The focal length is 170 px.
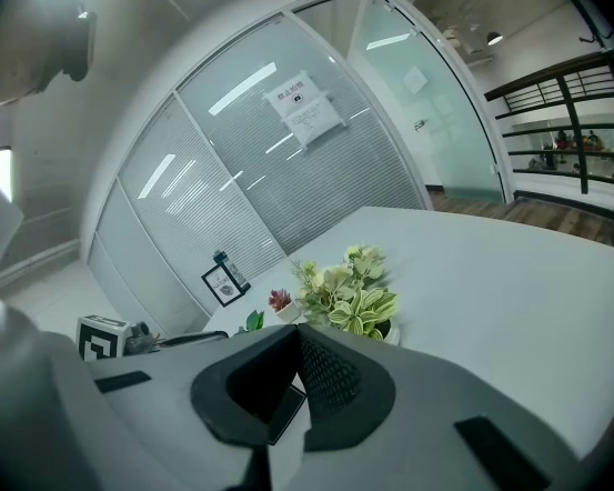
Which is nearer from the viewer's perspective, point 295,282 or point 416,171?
point 295,282

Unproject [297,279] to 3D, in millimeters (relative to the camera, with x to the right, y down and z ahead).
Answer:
(-35, 120, 586)

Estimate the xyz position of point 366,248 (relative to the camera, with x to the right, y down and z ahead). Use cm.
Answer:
(13.4, 0.6, 36.6)

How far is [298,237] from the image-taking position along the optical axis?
1212 millimetres

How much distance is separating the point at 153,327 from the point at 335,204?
289.3 centimetres

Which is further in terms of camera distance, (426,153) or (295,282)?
(426,153)

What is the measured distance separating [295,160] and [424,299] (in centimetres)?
107.7

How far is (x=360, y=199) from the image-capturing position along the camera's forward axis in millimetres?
1106

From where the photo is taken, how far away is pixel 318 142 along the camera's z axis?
1002 mm

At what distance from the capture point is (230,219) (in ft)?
3.904

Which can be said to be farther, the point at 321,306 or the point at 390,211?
the point at 390,211

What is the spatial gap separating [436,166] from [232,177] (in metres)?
2.307

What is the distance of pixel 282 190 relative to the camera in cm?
111.3

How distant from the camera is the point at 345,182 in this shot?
1.076 metres

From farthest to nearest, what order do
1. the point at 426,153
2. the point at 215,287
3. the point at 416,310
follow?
the point at 426,153, the point at 215,287, the point at 416,310

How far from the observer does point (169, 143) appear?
1023 mm

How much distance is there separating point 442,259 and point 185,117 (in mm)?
1750

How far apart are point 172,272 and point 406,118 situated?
3.171 meters

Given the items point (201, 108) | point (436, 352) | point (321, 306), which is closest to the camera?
point (436, 352)

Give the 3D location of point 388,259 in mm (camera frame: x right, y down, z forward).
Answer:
(191, 33, 376)

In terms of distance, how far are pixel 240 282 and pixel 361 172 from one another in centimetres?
100.9

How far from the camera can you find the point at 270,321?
448mm

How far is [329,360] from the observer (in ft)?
0.222
